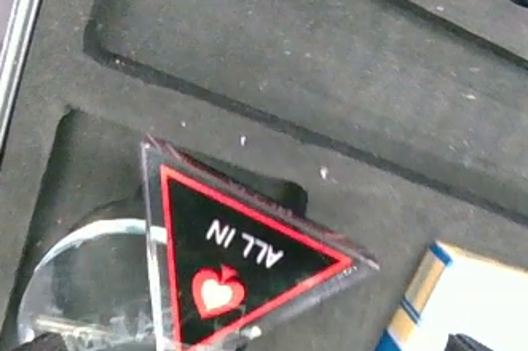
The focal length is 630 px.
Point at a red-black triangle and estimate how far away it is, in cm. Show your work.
Pixel: (240, 264)
Opposite edges: (168, 261), (333, 248)
Apparent span = sqrt((333 - 168)^2 + (261 - 248)^2) = 166 px
True span ≈ 4.4 cm
Depth = focal length * true span / apparent span = 630 * 4.4 / 166 = 16.7 cm
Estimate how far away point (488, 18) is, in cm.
15.7
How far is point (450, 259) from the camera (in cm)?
17.7
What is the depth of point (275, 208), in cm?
16.4
